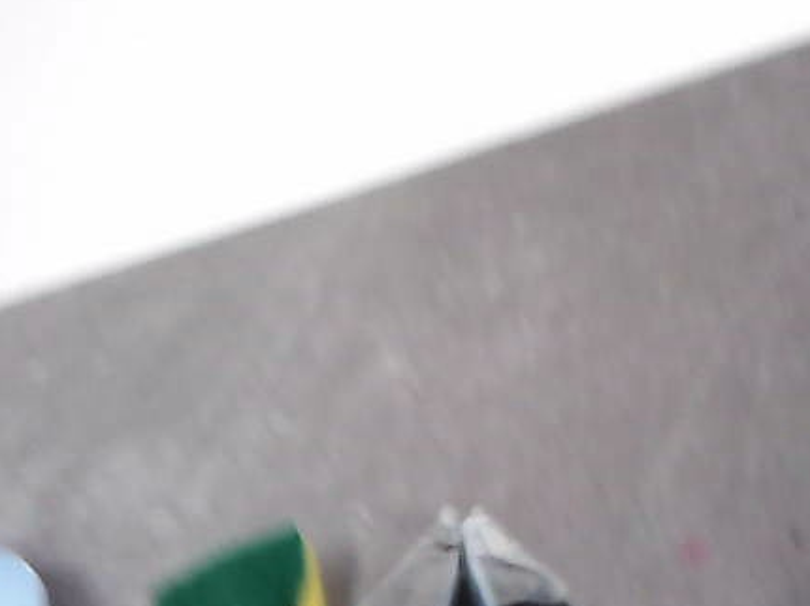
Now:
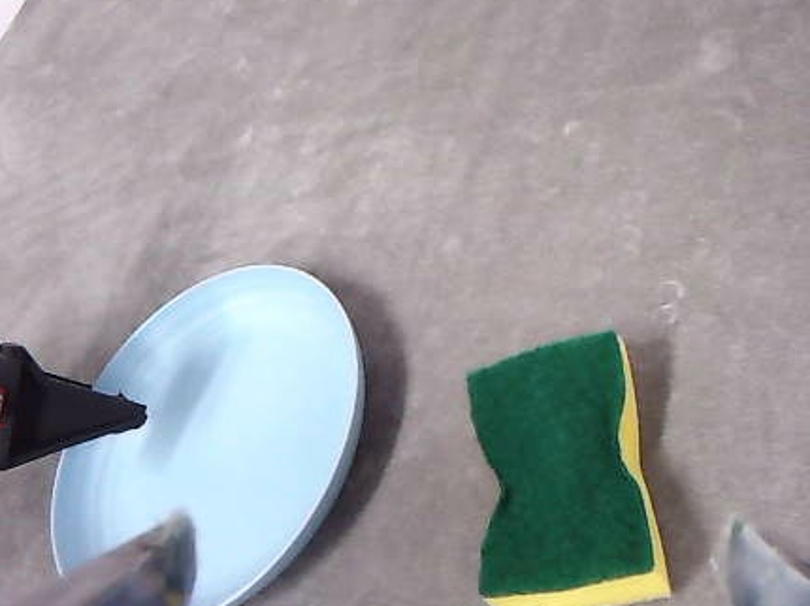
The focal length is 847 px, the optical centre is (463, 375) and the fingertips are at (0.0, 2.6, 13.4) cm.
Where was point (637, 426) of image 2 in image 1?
out of view
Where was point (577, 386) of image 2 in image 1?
[260, 576]
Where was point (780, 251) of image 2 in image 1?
[445, 475]
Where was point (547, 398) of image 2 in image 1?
[231, 592]
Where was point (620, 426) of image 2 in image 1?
[297, 599]
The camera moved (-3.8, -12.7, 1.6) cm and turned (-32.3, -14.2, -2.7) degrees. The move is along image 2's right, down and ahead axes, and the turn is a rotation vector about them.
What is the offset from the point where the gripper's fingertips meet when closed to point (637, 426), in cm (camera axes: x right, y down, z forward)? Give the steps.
In image 1: out of view, so can't triangulate
Depth ≈ 33.6 cm
Right of the camera = (x − centre x) × depth / focal length = (637 − 463) × 33.6 / 847 = 6.9 cm
Down from the camera = (y − centre y) × depth / focal length = (426 − 375) × 33.6 / 847 = 2.0 cm
Offset = (right, down, depth) − fingertips = (6.9, 2.0, 33.6) − (0.0, 2.6, 13.4) = (6.9, -0.6, 20.2) cm
Between the fingers? no
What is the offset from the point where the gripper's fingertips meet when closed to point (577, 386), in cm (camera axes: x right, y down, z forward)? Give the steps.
In image 1: (260, 576)
Lens distortion: small
Corrected for the turn = (260, 576) rotated by (32.3, 14.2, 2.7) degrees = (479, 78)
Disparity in y = 78 − 386 = -308 px
Pixels from centre = 78 − 375 = -297 px
Depth = (focal length × move down − pixels from centre × move ahead) / disparity = (847 × (-12.7) − (-297) × 1.6) / (-308) = (-10756.9 − (-475.2)) / (-308) = -10281.7 / (-308) = 33.4 cm
Right of the camera = (x − centre x) × depth / focal length = (577 − 463) × 33.4 / 847 = 4.5 cm
Down from the camera = (y − centre y) × depth / focal length = (386 − 375) × 33.4 / 847 = 0.4 cm
Offset = (right, down, depth) − fingertips = (4.5, 0.4, 33.4) − (0.0, 2.6, 13.4) = (4.5, -2.2, 20.0) cm
Between the fingers? no
